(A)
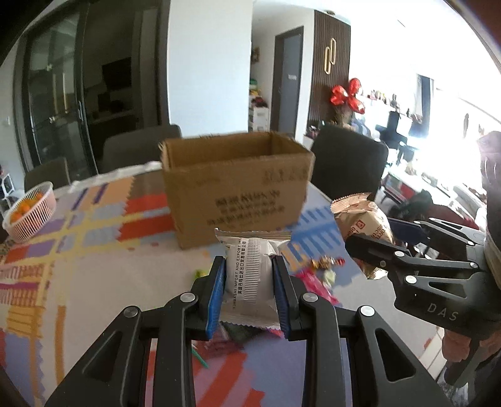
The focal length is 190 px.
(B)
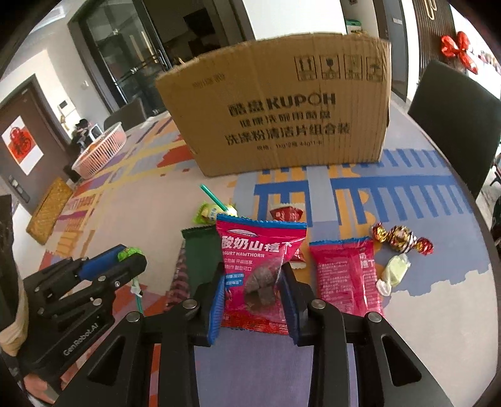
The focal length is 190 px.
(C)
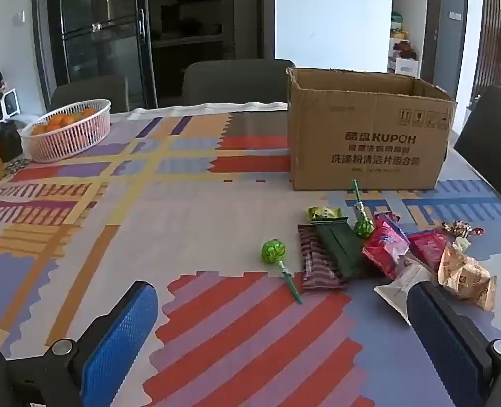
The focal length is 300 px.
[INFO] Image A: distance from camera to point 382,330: 4.9 cm
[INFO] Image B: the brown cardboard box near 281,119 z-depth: 17.2 cm
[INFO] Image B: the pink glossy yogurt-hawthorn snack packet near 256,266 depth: 10.5 cm
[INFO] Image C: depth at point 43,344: 23.1 cm
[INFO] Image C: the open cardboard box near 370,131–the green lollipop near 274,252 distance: 20.4 cm
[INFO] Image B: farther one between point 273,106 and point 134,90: point 134,90
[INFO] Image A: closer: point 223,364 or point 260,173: point 223,364
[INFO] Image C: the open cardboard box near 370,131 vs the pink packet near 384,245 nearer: the pink packet
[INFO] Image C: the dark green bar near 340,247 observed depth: 30.8 cm
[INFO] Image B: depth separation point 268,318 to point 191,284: 4.6 cm
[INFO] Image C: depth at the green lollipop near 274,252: 30.9 cm
